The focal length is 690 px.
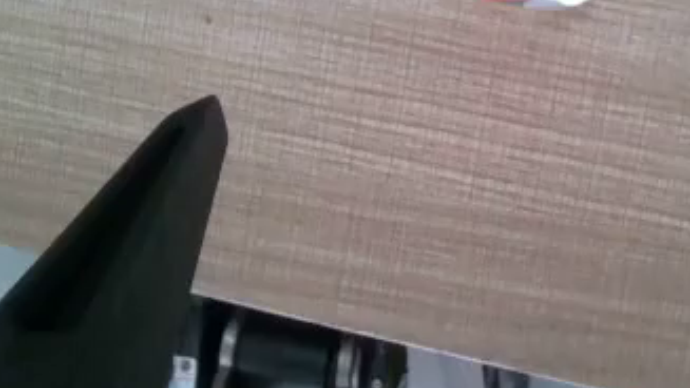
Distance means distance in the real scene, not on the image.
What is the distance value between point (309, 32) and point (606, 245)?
14.0cm

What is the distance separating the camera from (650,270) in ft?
0.810

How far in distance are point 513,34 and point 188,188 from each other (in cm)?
17.3

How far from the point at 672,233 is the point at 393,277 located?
107 mm

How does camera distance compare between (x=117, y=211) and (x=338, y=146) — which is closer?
(x=117, y=211)

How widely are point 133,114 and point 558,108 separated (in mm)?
169

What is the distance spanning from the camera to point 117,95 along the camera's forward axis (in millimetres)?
292

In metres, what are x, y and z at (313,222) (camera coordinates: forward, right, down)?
(0.276, -0.011, 0.011)

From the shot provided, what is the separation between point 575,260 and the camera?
25.3 centimetres

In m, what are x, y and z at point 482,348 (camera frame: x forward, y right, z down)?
(0.265, 0.054, 0.060)

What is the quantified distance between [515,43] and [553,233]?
7.3cm

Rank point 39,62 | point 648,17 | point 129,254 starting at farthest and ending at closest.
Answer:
1. point 39,62
2. point 648,17
3. point 129,254

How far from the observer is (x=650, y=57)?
23.8 centimetres

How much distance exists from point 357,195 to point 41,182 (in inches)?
5.32

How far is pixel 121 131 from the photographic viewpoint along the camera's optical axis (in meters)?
0.293

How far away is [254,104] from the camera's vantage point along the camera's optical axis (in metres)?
0.277

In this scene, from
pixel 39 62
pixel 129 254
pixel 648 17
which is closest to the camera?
pixel 129 254

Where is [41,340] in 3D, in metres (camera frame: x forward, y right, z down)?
(0.080, -0.032, 0.016)

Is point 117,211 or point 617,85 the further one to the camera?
point 617,85

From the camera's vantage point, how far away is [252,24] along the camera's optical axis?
275 millimetres

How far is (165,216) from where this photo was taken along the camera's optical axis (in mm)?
103

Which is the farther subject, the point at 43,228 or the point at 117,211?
the point at 43,228

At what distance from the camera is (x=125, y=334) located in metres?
0.088
